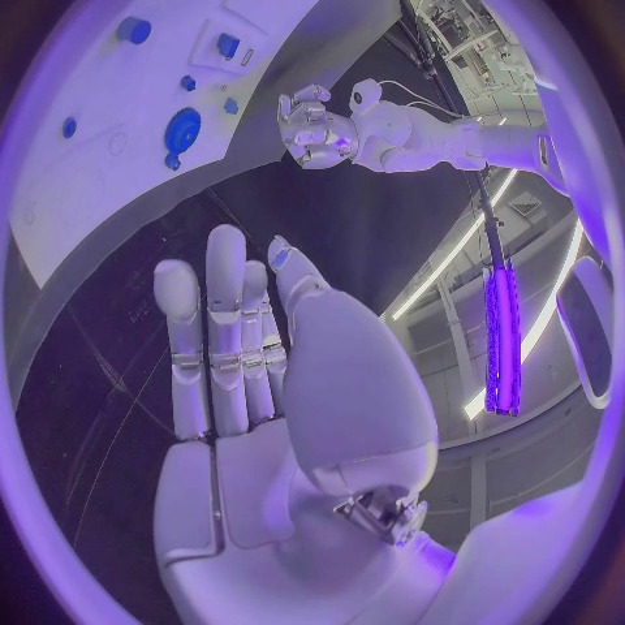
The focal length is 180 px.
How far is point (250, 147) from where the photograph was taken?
389 millimetres

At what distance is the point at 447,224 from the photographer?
0.987 metres

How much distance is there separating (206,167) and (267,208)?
635 millimetres

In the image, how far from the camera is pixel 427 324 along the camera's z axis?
8.404 ft

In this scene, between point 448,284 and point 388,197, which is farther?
point 448,284

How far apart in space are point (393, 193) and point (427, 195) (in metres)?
0.269

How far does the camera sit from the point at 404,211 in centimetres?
95.2

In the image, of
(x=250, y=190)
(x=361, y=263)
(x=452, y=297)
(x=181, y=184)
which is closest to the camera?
(x=181, y=184)

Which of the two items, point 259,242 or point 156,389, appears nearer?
point 156,389

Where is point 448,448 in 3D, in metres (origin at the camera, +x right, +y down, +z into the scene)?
(1.303, 1.004, 1.115)

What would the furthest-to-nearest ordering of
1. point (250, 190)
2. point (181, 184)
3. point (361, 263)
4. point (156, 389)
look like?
1. point (361, 263)
2. point (250, 190)
3. point (156, 389)
4. point (181, 184)

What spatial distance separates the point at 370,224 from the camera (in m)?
0.992

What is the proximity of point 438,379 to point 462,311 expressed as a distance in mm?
953

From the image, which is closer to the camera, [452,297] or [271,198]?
[271,198]

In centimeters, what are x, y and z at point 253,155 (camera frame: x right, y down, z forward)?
(-16.2, -38.0, 43.8)

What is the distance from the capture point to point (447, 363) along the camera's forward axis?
7.121 feet

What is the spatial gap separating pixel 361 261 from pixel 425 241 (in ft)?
1.649

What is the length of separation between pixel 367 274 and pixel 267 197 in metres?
0.748

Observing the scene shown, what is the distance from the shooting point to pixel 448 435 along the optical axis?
169.6 centimetres

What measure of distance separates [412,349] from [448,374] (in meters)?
0.708

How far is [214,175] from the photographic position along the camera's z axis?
340mm

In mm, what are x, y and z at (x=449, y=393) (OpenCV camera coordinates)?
(2094, 957, 1966)

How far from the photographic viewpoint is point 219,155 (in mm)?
300
